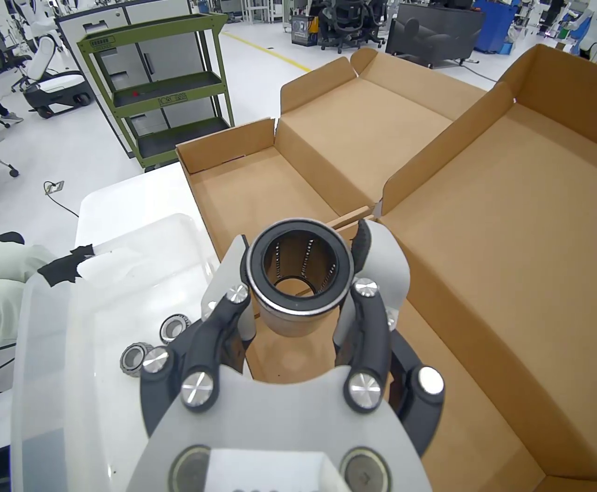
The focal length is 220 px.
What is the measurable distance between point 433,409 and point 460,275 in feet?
0.649

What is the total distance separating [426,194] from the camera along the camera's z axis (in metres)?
0.255

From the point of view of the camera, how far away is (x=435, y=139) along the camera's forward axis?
0.732ft

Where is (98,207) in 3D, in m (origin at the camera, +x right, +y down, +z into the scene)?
(-0.386, -0.054, 0.435)

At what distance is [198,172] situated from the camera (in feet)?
1.541

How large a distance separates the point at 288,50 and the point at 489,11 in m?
2.680

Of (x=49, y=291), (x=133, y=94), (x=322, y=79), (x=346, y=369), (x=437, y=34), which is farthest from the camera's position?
(x=437, y=34)

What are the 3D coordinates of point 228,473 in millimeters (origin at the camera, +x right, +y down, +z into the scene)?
(-13, 48, 41)

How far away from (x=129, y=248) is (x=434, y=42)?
3339 millimetres

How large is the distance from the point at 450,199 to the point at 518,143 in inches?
3.38

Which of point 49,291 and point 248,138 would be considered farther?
point 248,138

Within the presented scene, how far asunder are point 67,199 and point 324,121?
68.26 inches

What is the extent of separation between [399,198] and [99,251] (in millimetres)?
359

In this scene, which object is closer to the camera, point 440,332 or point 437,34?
point 440,332

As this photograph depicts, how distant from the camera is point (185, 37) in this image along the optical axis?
1.264 metres

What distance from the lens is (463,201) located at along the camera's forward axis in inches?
9.03

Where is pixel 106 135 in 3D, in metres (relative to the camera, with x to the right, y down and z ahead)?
(-1.570, -0.845, 1.824)

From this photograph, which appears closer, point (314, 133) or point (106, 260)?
point (106, 260)

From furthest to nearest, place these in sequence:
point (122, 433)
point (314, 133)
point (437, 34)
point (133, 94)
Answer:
1. point (437, 34)
2. point (133, 94)
3. point (314, 133)
4. point (122, 433)

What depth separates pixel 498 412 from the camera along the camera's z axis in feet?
0.647

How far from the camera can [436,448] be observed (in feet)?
0.620

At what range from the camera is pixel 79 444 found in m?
0.209

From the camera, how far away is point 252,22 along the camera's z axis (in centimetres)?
429.5
